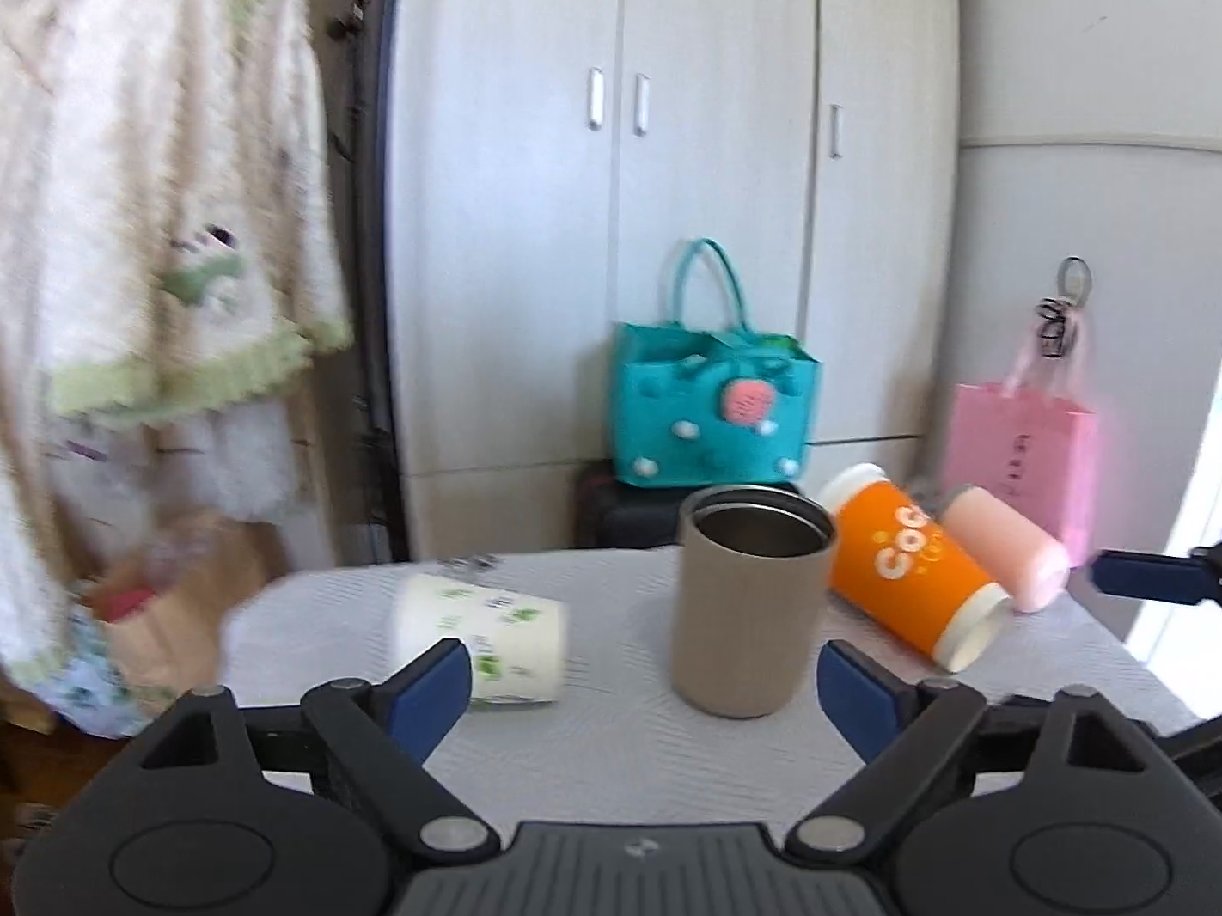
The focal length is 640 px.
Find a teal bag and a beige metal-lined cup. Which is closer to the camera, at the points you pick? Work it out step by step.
Teal bag: at (704, 408), depth ~ 88.2 cm
Beige metal-lined cup: at (732, 621), depth ~ 28.8 cm
Comparison: 28.8 < 88.2
Closer to the camera: beige metal-lined cup
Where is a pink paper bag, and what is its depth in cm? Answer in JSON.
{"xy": [1023, 442], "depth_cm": 92.1}
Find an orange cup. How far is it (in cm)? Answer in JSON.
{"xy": [899, 567], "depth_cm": 36.3}
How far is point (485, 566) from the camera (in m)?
0.428
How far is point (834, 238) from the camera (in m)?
1.038
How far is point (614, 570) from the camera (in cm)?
44.1
